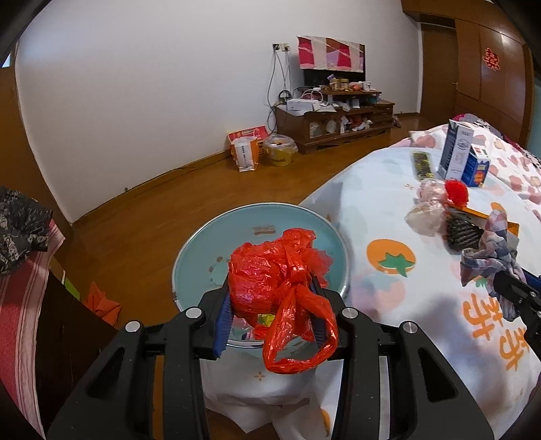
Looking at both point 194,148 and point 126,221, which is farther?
point 194,148

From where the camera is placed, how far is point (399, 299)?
0.17 m

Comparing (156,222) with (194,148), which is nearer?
(156,222)

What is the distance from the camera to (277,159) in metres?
1.64

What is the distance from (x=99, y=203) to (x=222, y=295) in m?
2.20

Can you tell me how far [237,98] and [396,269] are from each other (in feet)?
6.40

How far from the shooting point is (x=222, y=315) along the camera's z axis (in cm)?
7.9

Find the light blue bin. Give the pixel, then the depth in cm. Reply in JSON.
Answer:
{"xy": [260, 234], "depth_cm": 36.0}

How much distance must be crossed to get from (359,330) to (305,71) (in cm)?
217.2

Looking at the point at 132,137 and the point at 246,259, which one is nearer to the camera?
the point at 246,259

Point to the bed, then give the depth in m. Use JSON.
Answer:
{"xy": [423, 271], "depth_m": 0.189}

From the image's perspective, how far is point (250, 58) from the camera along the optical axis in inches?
57.71

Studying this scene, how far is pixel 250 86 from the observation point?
164.5 centimetres

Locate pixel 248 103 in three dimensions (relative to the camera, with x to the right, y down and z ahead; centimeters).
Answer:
(-21.7, -112.6, 173.7)

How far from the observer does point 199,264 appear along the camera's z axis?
306 millimetres

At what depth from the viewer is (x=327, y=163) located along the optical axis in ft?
5.47

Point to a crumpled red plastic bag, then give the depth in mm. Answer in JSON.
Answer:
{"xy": [271, 278], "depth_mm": 97}

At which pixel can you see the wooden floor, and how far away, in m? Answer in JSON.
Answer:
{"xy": [152, 210], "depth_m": 1.456}

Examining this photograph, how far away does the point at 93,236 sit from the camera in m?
1.30

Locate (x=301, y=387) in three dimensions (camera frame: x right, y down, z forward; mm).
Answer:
(55, 298, 289)

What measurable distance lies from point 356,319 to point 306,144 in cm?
184.2
